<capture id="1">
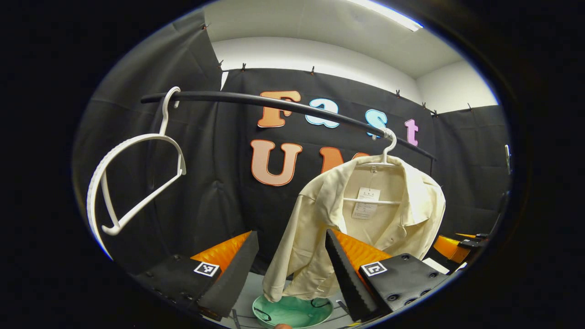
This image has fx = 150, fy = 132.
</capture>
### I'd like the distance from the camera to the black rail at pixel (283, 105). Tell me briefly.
Maybe 22.0 cm.

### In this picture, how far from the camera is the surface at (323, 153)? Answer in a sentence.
It's about 89.0 cm away.

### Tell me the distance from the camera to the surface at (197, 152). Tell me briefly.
Estimated at 75.4 cm.

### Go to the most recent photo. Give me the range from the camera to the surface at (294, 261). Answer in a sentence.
I'd say 35.7 cm.

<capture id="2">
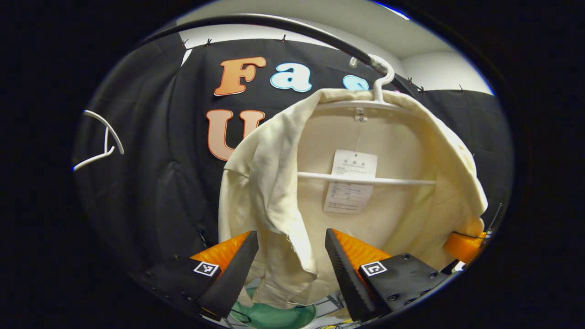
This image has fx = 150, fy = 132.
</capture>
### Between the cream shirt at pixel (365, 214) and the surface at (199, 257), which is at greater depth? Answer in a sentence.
The cream shirt at pixel (365, 214) sits farther back.

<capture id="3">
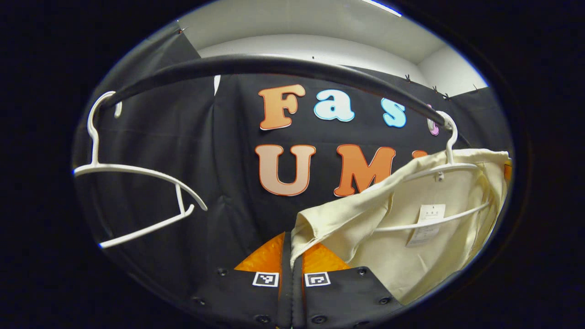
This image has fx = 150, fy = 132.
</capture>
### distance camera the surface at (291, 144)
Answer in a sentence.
Its depth is about 77.7 cm.

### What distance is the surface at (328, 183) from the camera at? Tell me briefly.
Roughly 74.7 cm from the viewpoint.

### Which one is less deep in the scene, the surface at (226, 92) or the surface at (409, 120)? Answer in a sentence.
That's the surface at (409, 120).

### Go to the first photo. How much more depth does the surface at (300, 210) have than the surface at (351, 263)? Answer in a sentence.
I'd say 29.6 cm.

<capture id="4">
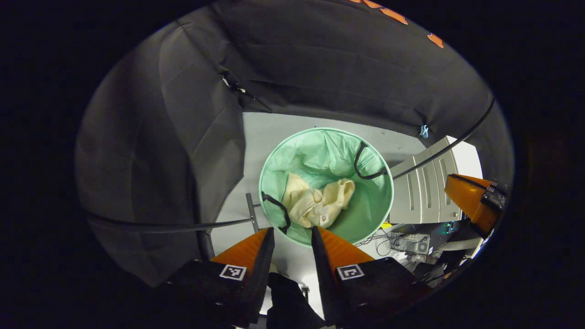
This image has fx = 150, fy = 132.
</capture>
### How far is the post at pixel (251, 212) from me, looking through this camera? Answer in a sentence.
The camera is 70.3 cm from the post at pixel (251, 212).

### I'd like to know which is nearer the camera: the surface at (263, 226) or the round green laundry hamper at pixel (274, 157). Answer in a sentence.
That would be the round green laundry hamper at pixel (274, 157).

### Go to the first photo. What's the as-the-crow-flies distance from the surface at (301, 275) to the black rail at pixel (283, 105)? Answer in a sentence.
My estimate is 53.5 cm.

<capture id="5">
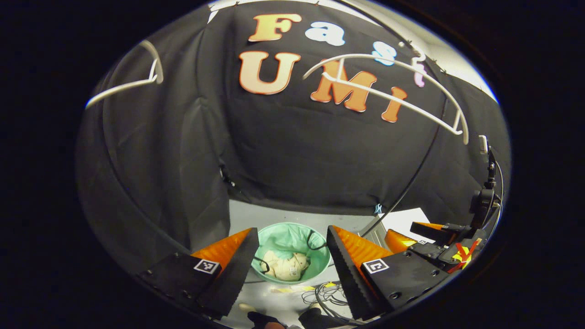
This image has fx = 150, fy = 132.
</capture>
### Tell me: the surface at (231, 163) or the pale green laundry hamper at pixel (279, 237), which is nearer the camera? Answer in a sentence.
The closer one is the pale green laundry hamper at pixel (279, 237).

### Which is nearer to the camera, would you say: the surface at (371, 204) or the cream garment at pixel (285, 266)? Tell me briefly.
The cream garment at pixel (285, 266).

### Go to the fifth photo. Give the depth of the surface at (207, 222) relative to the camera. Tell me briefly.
About 85.5 cm.

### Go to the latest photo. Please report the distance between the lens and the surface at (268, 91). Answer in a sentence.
The surface at (268, 91) sits about 69.3 cm away.

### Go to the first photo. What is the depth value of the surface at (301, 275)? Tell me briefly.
About 34.8 cm from the camera.

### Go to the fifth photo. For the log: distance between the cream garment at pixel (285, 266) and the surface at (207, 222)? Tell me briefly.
Estimated: 63.7 cm.

